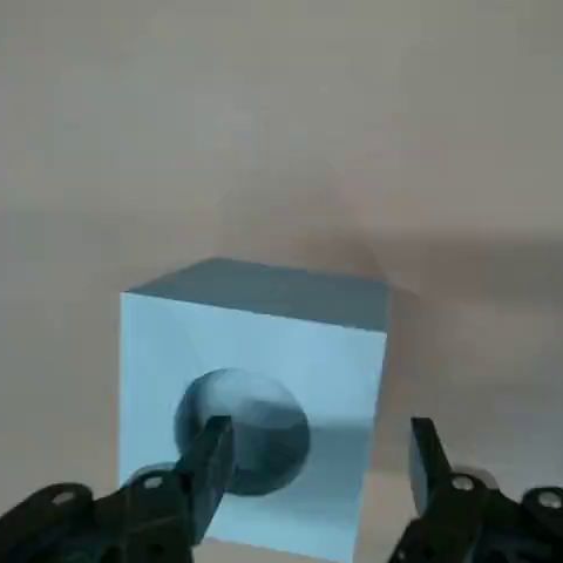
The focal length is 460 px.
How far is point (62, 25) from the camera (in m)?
0.207
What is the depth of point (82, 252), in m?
0.229
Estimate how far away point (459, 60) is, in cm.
19.4
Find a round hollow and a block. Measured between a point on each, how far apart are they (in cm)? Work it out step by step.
Round hollow: pixel (270, 422), depth ≈ 16.7 cm
Block: pixel (276, 348), depth ≈ 15.0 cm
Offset across the image ≈ 3.0 cm
Depth offset = 16.7 − 15.0 = 1.7 cm
Total distance = √(offset across the image² + depth offset²) = √(3.0² + 1.7²) = 3.4 cm
